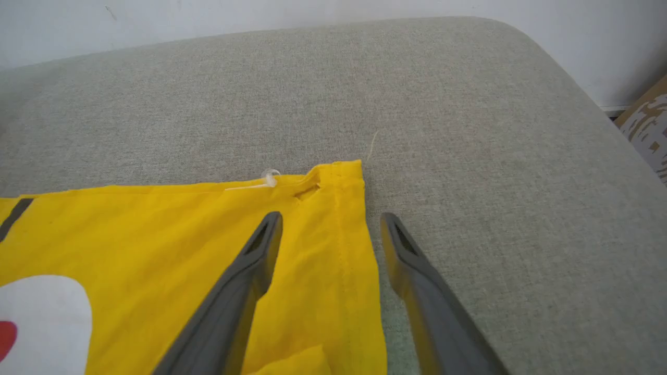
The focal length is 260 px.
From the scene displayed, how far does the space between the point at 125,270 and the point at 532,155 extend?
26.9 cm

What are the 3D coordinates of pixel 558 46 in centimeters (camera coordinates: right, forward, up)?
(42.8, 46.5, 26.5)

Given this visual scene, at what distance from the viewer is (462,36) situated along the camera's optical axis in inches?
10.87

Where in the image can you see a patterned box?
[646, 125]

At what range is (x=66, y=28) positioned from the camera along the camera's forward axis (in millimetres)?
382

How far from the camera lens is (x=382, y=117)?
198 millimetres

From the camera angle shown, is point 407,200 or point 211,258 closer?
point 211,258

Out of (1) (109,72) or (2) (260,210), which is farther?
(1) (109,72)

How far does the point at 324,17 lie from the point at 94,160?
1.225 feet

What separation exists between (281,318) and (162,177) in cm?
12.3

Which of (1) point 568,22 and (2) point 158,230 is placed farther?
(1) point 568,22

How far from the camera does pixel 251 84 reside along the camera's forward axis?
223 millimetres

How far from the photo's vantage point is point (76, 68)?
0.261m

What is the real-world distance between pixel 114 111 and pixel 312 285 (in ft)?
0.730

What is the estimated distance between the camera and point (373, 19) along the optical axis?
16.10 inches

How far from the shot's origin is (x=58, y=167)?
178 millimetres

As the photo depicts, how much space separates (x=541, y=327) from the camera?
0.413ft

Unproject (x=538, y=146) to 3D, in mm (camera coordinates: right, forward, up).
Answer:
(153, 187, 30)
